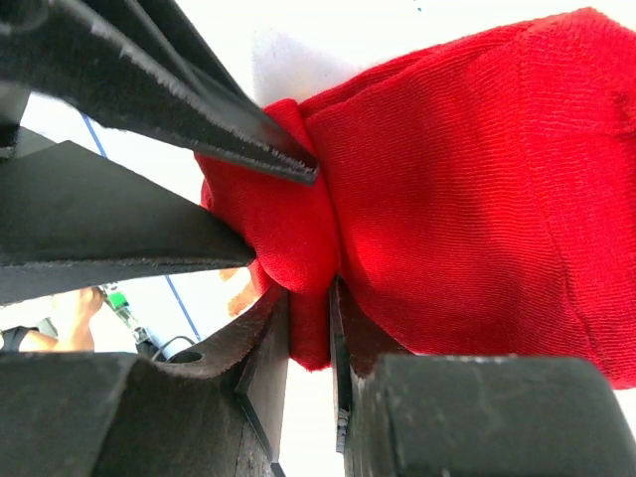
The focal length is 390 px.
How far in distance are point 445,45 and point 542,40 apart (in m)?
0.020

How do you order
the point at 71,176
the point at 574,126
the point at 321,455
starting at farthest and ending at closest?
1. the point at 321,455
2. the point at 71,176
3. the point at 574,126

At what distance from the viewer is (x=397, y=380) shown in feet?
0.113

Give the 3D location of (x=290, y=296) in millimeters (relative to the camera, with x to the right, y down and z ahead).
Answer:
(-12, 20, 128)

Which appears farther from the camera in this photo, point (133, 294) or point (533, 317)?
point (133, 294)

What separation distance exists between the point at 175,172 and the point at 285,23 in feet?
0.503

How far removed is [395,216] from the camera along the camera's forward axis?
4.30 inches

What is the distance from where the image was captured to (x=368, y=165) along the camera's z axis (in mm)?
108

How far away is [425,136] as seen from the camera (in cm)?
9.2

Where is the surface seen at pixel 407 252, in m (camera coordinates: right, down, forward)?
(0.023, 0.005, 0.110)

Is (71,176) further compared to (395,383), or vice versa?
(71,176)

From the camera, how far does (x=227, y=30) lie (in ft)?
0.452

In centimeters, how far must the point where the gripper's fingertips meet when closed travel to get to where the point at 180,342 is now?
45.6

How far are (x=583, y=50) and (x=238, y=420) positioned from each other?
0.085 meters

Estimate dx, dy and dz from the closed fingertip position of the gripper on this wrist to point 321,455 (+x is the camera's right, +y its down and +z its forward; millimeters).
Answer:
(3, 104, 68)

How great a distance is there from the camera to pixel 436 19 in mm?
83

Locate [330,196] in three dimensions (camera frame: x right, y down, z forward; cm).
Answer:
(0.1, -1.3, 12.4)

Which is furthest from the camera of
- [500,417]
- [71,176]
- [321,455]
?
[321,455]

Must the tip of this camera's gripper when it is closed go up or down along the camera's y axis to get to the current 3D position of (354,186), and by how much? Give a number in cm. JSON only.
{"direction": "up", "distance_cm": 3.3}

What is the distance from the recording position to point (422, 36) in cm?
8.7

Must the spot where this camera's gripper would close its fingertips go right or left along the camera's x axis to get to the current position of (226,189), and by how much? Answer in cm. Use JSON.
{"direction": "left", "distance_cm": 2.5}

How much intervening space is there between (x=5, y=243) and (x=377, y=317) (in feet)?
0.327

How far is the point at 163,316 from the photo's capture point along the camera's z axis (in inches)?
20.85

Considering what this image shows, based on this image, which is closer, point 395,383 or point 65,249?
point 395,383

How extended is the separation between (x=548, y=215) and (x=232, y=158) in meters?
0.071

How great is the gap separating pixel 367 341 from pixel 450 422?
0.182ft

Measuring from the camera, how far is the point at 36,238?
0.081 metres
